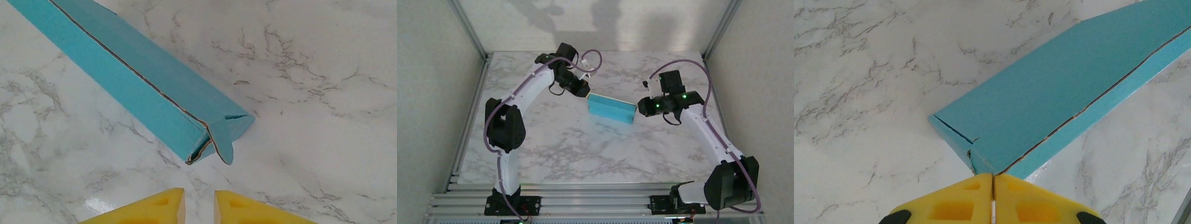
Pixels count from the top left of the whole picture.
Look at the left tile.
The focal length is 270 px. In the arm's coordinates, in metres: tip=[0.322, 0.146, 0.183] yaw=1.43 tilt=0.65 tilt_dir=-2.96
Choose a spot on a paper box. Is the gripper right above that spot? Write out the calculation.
Paper box: pixel (118, 64)
Where the gripper would land: (241, 169)
Gap right in the picture ≈ -0.055 m
Gap up in the picture ≈ 0.064 m
Picture right, in the arm's axes = (cos(yaw), sin(yaw)) = (cos(1.43), sin(1.43)) = (0.140, 0.990)
Picture up, in the arm's axes = (-sin(yaw), cos(yaw)) = (-0.990, 0.140)
Move = gap right × picture right + gap up × picture up = -0.055 × (0.140, 0.990) + 0.064 × (-0.990, 0.140) = (-0.071, -0.045) m
Goal = tip + move = (0.322, 0.146) + (-0.071, -0.045) = (0.251, 0.101) m
Distance to move = √((-0.071)² + (-0.045)²) = 0.084 m
Lined up (within 0.02 m)? 0.084 ≥ 0.02, so no
